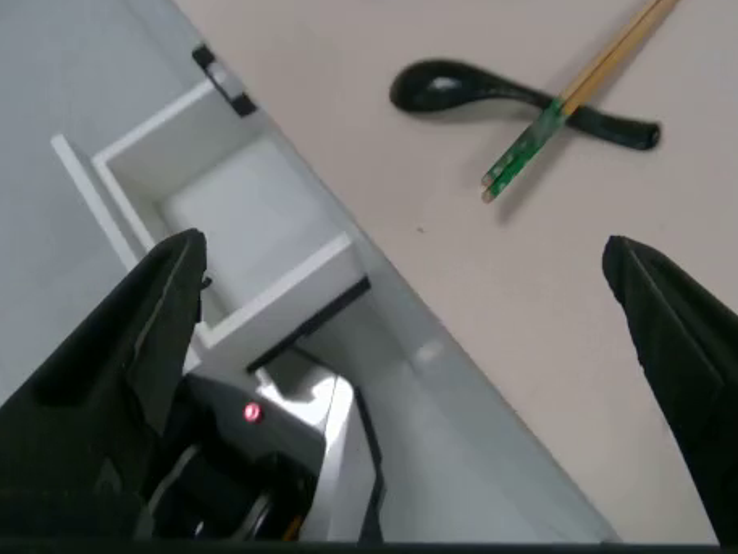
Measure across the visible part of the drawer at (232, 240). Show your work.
Real size ≈ 34.1 cm
Opposite edges: (149, 120), (294, 328)
Size in pixels = sqrt((294 - 149)^2 + (328 - 120)^2) = 254 px
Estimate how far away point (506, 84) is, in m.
0.347
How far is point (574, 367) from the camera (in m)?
0.311
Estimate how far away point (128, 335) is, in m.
0.088
